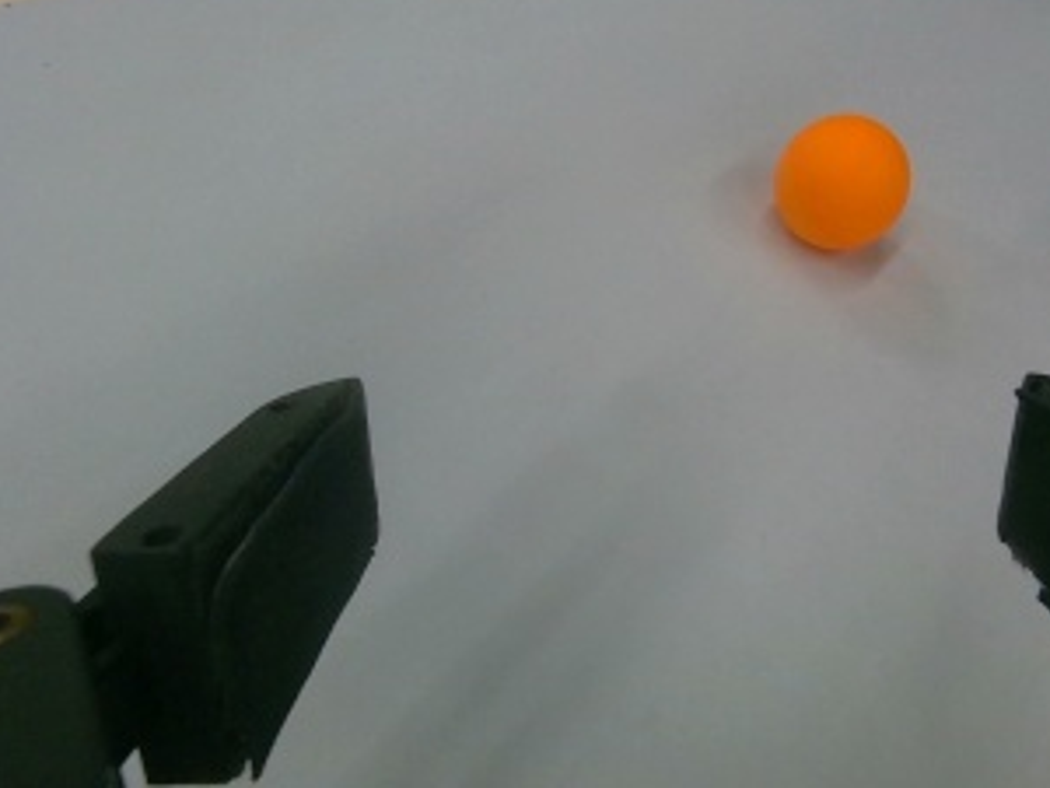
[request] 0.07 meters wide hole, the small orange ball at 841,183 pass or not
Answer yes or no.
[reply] yes
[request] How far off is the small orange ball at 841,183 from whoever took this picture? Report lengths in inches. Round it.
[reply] 8
